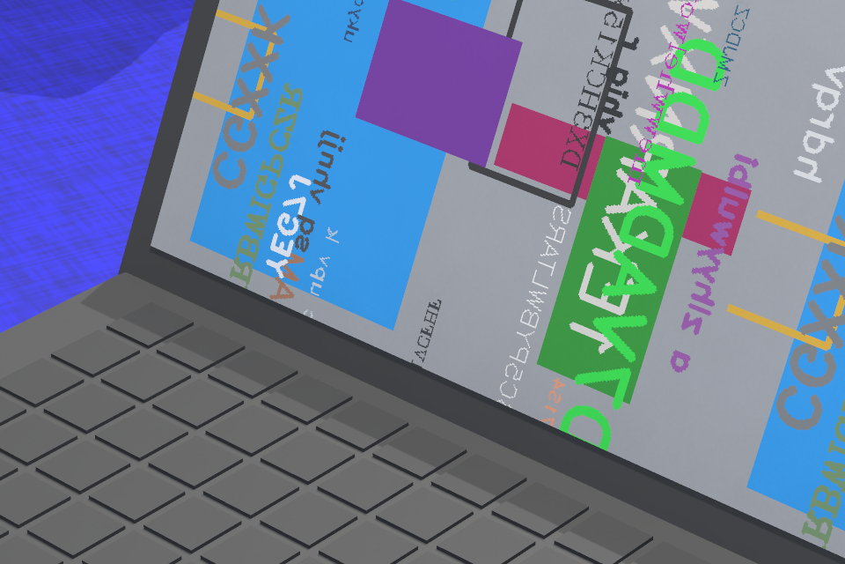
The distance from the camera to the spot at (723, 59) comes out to 66.6 centimetres.
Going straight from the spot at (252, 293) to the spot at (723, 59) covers 15.1 centimetres.
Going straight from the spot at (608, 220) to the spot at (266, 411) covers 9.9 centimetres.
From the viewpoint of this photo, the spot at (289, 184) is 74.4 centimetres away.
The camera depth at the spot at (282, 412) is 71.4 centimetres.
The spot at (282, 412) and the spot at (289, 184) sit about 6.5 centimetres from each other.
